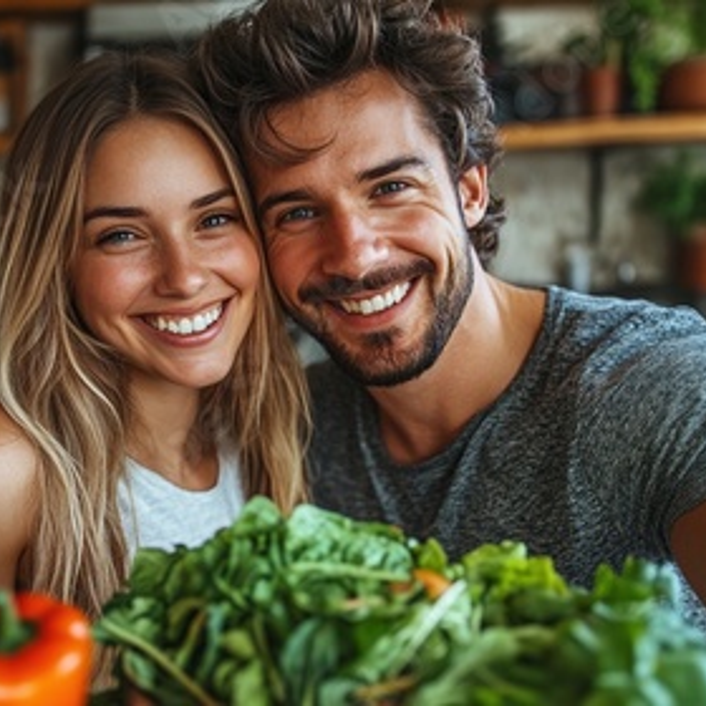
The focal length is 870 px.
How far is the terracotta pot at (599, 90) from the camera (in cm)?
272.9
